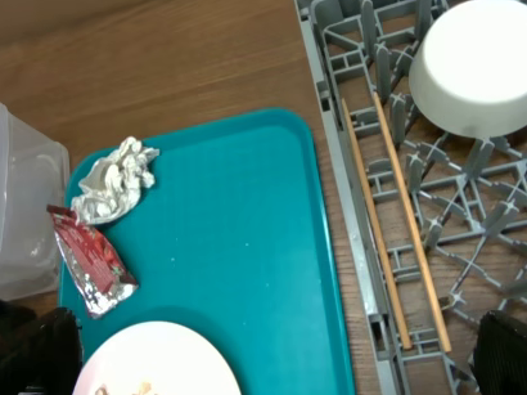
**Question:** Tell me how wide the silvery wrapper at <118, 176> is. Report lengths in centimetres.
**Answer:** 6.6 centimetres wide.

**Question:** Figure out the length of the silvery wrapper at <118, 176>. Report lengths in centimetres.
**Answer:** around 10.5 centimetres

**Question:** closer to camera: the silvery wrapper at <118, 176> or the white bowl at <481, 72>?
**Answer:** Should be the white bowl.

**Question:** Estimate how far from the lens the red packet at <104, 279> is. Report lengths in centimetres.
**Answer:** About 42.7 centimetres from the camera.

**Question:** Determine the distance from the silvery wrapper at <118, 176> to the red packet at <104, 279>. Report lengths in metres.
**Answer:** I'd say 0.112 metres.

